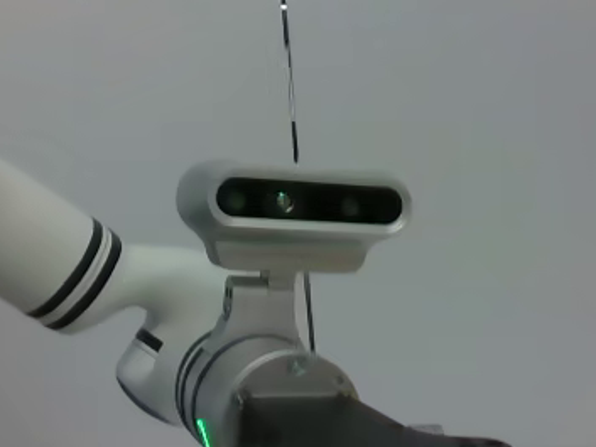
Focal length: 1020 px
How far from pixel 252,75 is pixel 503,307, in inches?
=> 11.3 inches
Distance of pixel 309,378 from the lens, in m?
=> 0.406 meters
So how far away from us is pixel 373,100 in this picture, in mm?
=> 844 millimeters
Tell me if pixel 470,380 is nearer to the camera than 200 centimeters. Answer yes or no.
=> yes
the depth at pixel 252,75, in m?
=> 0.834 meters
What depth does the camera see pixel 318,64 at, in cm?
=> 83.9 centimeters
